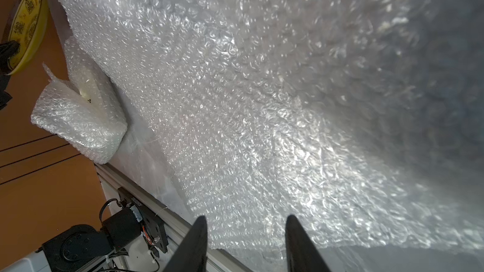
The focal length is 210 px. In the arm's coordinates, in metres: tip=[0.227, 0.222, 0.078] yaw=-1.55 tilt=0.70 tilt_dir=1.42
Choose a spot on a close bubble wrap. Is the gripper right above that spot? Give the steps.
Close bubble wrap: pixel (329, 67)
Going straight down, the gripper lands at: (311, 159)
Error right in the picture ≈ 0.005 m
Error up in the picture ≈ 0.062 m
Picture right, in the arm's axes = (cos(yaw), sin(yaw)) = (cos(-1.55), sin(-1.55)) = (0.021, -1.000)
Picture up, in the arm's axes = (-sin(yaw), cos(yaw)) = (1.000, 0.021)
Move = error right · picture right + error up · picture up = 0.005 · (0.021, -1.000) + 0.062 · (1.000, 0.021) = (0.062, -0.004) m
Goal = tip + move = (0.227, 0.222) + (0.062, -0.004) = (0.289, 0.218) m
Length of the move = √(0.062² + (-0.004)²) = 0.062 m
Lined up (within 0.02 m)? 0.062 ≥ 0.02, so no
